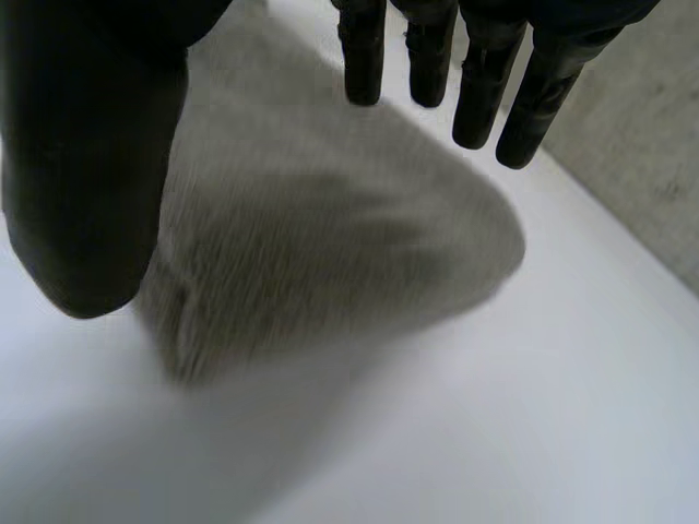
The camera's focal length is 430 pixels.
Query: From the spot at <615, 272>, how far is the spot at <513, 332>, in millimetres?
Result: 255 mm
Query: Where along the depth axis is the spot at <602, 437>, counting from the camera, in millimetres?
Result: 245 mm
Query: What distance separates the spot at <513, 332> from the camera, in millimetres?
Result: 272 mm
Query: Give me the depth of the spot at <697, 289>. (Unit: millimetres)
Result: 567 mm
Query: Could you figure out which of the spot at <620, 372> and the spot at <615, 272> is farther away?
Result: the spot at <615, 272>
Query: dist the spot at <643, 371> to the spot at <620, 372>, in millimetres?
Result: 37 mm
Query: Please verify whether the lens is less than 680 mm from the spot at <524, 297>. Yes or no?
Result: yes
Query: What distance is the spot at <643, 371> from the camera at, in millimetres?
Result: 326 mm
